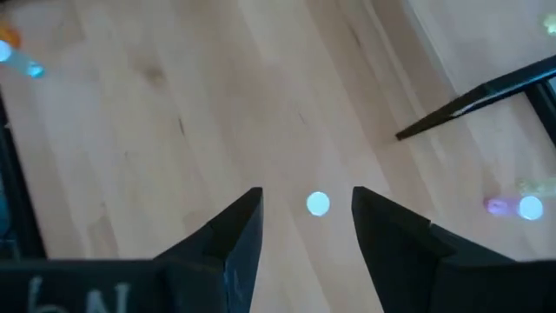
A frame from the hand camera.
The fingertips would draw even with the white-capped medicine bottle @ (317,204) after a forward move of 186 mm.
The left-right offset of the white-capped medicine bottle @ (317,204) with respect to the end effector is 34 mm right.
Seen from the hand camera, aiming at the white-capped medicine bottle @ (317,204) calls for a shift down.
